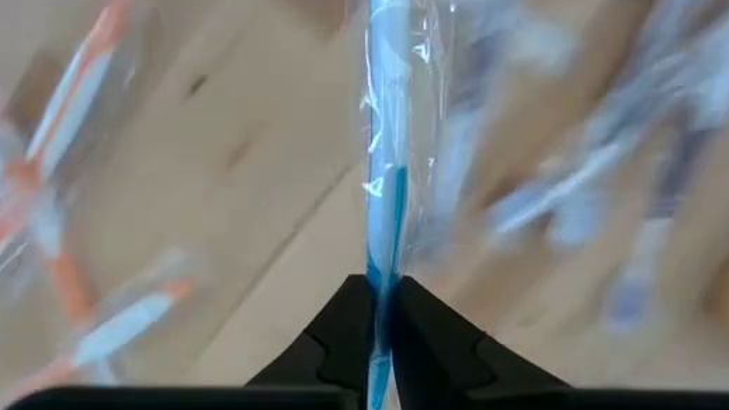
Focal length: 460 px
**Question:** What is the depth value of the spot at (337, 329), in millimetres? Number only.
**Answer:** 75

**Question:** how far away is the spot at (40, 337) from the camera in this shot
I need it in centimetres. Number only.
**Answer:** 20.9

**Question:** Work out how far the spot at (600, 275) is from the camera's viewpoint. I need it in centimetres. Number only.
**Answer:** 26.2

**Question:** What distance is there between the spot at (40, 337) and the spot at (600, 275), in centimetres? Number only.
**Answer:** 29.5

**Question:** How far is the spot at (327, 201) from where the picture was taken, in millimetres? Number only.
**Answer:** 219

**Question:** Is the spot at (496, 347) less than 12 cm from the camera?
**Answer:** yes

